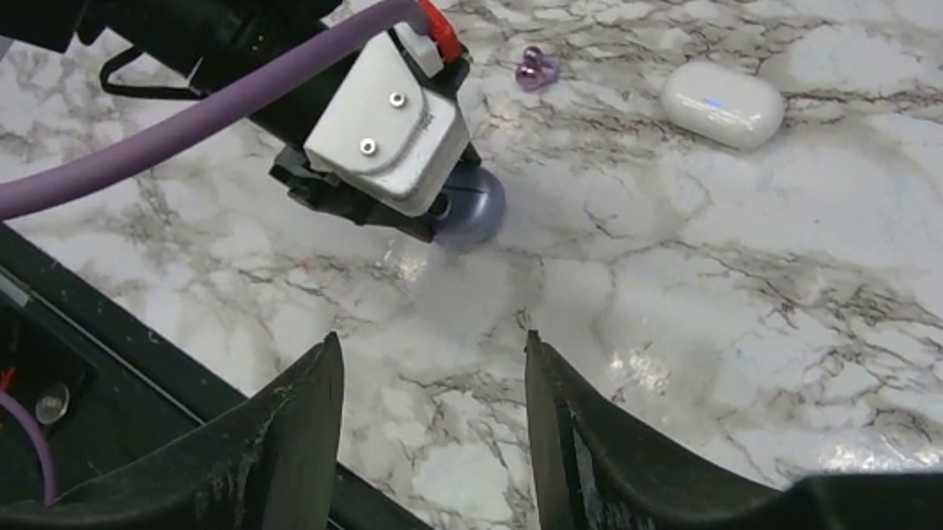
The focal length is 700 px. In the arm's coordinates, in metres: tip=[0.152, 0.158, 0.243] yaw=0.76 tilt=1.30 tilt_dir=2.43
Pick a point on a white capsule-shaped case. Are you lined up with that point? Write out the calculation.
White capsule-shaped case: pixel (722, 103)
Going straight down, the gripper lands at: (610, 477)
Error right in the image ~ 0.082 m
Error up in the image ~ 0.186 m
Image right, in the arm's axes = (cos(yaw), sin(yaw)) = (cos(0.76), sin(0.76)) = (0.725, 0.689)
Image up, in the arm's axes = (-sin(yaw), cos(yaw)) = (-0.689, 0.725)
Move = error right * image right + error up * image up = 0.082 * (0.725, 0.689) + 0.186 * (-0.689, 0.725) = (-0.069, 0.191) m
Target = tip + move = (0.152, 0.158) + (-0.069, 0.191) = (0.083, 0.349) m
Length of the move = sqrt((-0.069)**2 + 0.191**2) = 0.203 m
Lined up (within 0.02 m)? 0.203 >= 0.02, so no
